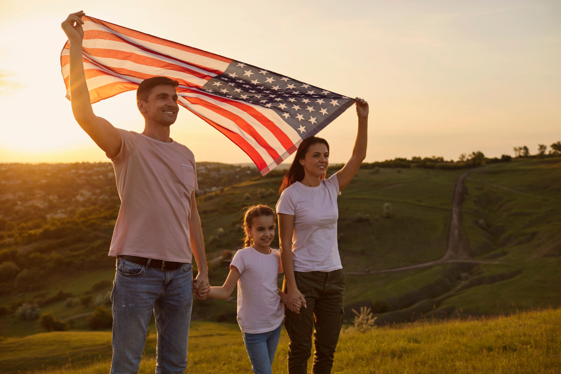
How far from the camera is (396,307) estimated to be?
3209 cm

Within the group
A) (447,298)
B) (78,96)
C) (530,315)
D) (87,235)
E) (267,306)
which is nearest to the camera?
(78,96)

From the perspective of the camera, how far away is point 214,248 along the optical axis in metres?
53.8

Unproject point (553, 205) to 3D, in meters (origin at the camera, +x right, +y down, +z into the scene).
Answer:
(39.05, 2.61, 56.50)

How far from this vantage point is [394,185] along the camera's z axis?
7094 cm

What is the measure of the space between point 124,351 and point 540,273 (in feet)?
120

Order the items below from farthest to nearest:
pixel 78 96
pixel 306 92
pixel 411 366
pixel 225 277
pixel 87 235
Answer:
pixel 87 235, pixel 225 277, pixel 411 366, pixel 306 92, pixel 78 96

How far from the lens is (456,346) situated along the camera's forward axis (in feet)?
22.4

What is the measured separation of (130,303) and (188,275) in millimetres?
479

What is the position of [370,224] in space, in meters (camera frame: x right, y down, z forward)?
(12.47, 5.17, 54.91)

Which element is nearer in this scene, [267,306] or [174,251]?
[174,251]

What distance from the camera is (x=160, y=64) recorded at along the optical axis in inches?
172

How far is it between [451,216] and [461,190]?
13.5 metres

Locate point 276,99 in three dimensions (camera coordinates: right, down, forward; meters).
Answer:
(-0.04, -1.04, 4.66)

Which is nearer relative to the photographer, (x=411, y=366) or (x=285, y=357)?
(x=411, y=366)

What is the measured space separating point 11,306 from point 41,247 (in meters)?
23.9

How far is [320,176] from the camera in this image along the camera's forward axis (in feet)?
13.7

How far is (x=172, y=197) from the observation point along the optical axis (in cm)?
301

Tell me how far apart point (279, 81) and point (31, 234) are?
81277 mm

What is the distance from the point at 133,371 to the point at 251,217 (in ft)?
5.59

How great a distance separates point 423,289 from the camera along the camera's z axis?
3456 centimetres

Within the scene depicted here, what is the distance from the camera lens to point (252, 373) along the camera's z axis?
22.3 ft

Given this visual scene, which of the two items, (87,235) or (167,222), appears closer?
(167,222)
